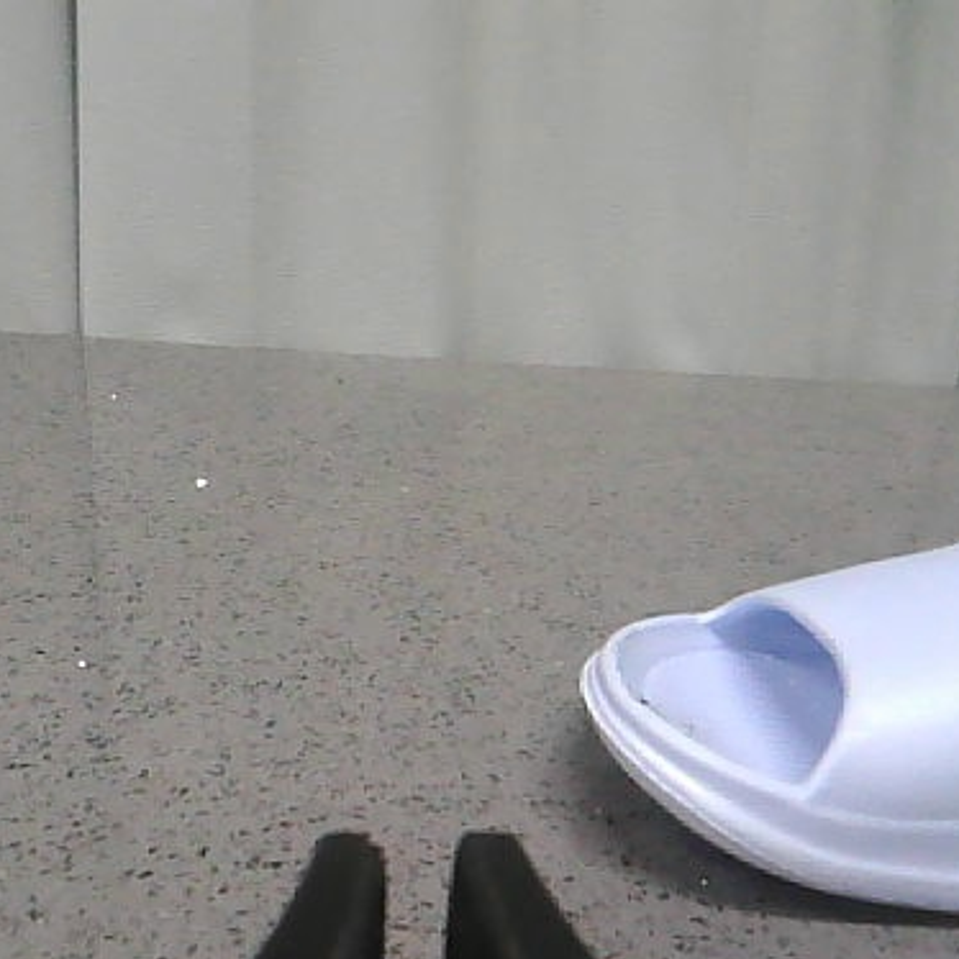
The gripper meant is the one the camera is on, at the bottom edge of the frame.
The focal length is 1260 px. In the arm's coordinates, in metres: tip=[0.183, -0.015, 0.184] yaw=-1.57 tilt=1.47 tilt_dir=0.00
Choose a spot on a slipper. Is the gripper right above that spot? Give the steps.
Slipper: at (934, 734)
Where the gripper would land: below the image
Offset right in the image: about 0.105 m
Offset up in the image: about 0.118 m
Image right, in the arm's axes = (cos(yaw), sin(yaw)) = (cos(-1.57), sin(-1.57)) = (0.001, -1.000)
Image up, in the arm's axes = (-sin(yaw), cos(yaw)) = (1.000, 0.001)
Move = offset right * image right + offset up * image up = 0.105 * (0.001, -1.000) + 0.118 * (1.000, 0.001) = (0.118, -0.105) m
Goal = tip + move = (0.183, -0.015) + (0.118, -0.105) = (0.301, -0.120) m
Length of the move = sqrt(0.118^2 + (-0.105)^2) = 0.158 m
Lined up (within 0.02 m)? 0.158 >= 0.02, so no
